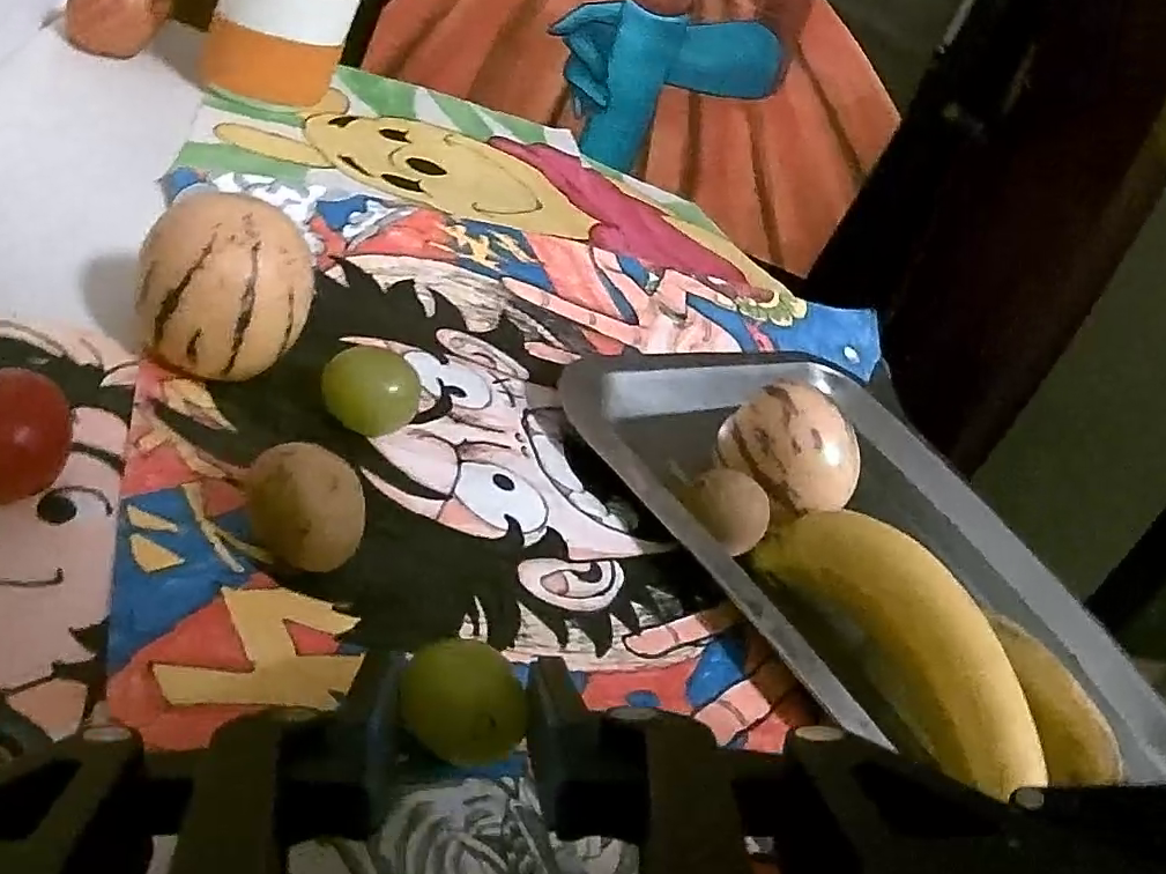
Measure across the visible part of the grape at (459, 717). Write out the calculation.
True size ~ 2.5 cm
Edges: (448, 768), (478, 640)
Size in the image = sqrt((478 - 448)**2 + (768 - 640)**2) = 131 px
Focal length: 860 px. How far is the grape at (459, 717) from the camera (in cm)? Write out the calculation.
Depth = focal length * true size / size in the image = 860 * 2.5 / 131 = 16.4 cm
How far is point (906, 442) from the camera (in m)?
0.373
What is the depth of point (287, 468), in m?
0.186
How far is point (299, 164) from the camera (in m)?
0.401
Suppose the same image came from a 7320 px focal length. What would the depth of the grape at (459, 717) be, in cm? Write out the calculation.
Depth = focal length * true size / size in the image = 7320 * 2.5 / 131 = 139.7 cm
